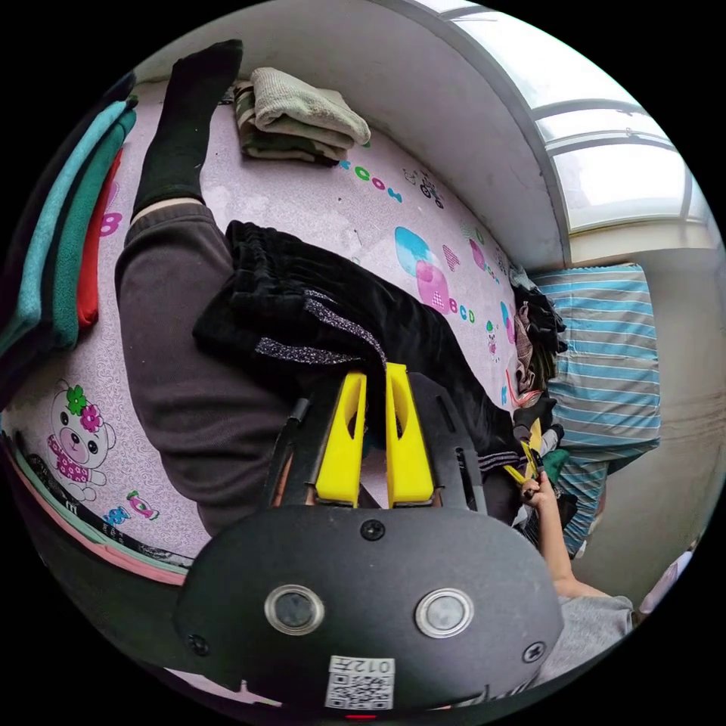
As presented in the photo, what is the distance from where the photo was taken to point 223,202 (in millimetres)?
237

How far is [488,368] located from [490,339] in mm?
132

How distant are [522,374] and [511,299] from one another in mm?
527

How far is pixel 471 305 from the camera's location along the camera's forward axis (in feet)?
2.341

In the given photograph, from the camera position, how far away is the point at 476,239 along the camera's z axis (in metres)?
0.889

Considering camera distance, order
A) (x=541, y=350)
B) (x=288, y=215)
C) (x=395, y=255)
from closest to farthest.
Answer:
(x=288, y=215), (x=395, y=255), (x=541, y=350)

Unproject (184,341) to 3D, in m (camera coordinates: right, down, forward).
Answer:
(-0.142, -0.021, 0.129)

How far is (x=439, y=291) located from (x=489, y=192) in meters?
0.823

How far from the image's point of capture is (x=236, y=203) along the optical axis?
25.1cm

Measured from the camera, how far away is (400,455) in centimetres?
7.4

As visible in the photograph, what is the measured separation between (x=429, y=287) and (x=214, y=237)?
0.508 metres

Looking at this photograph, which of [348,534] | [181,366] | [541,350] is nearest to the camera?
[348,534]

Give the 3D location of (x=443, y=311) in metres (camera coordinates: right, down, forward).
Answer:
(0.220, -0.164, 0.579)

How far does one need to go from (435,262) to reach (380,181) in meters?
0.294

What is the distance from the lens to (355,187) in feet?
1.349

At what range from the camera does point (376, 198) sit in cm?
45.1

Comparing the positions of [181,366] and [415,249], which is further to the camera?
[415,249]

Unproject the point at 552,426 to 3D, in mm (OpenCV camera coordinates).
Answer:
(1401, 438, 1205)

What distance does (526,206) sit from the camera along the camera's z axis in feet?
2.539

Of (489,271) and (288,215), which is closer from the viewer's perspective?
(288,215)

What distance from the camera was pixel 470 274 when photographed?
2.469 ft

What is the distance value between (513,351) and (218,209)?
4.599 feet

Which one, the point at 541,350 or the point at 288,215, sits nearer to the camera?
the point at 288,215
